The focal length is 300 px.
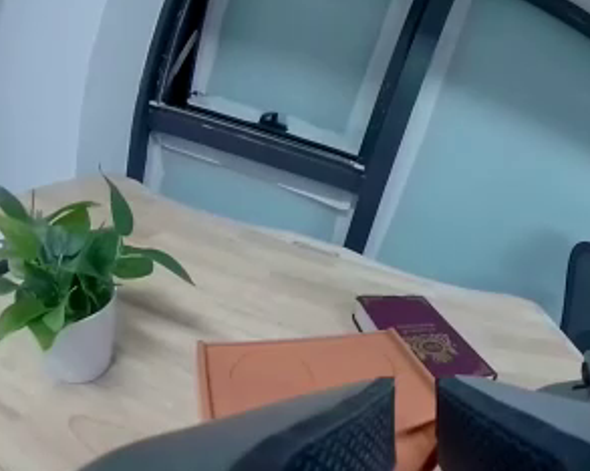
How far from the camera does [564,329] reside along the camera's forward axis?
27.50 inches

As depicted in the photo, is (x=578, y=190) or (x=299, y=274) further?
(x=578, y=190)

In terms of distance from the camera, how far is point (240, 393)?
27.8cm

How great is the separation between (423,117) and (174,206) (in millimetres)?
831

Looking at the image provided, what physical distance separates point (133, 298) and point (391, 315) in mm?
404

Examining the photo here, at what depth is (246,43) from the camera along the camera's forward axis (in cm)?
113.8

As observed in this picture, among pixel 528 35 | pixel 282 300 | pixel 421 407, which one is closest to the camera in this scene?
pixel 421 407

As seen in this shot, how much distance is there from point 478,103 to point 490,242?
0.550 meters

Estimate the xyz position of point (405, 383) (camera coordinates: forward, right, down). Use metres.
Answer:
(0.311, 0.116, 0.172)

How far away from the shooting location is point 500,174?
36.63 inches

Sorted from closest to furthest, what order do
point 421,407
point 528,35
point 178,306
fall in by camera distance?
point 421,407 → point 178,306 → point 528,35

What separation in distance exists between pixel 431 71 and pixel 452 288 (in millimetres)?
746

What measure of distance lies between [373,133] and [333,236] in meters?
0.418

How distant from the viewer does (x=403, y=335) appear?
435 mm

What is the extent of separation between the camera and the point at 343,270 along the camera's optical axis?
0.704 metres

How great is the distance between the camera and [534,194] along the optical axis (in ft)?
2.987

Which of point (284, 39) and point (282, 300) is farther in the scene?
point (284, 39)

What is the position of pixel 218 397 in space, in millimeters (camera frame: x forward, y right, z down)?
(268, -75, 142)

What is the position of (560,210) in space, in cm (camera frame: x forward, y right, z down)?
(89.4, 103.5, -10.5)

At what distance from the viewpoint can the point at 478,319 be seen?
0.591 meters

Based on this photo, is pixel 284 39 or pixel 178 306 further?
pixel 284 39

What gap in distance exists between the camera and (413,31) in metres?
0.815

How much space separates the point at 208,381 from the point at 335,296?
0.352m
